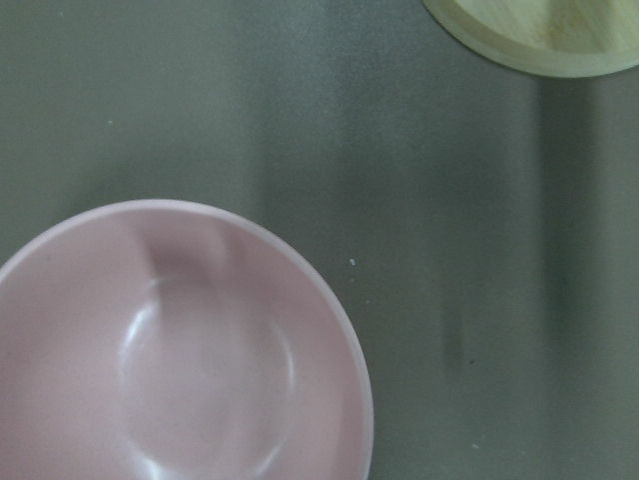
Give me the range from the camera to the point at (72, 125).
Answer:
Close to 207 mm.
Depth of the point at (88, 69) from the viewer?
Answer:
The depth is 208 mm.
Camera distance of the point at (511, 120)?
Answer:
It's roughly 199 mm from the lens.
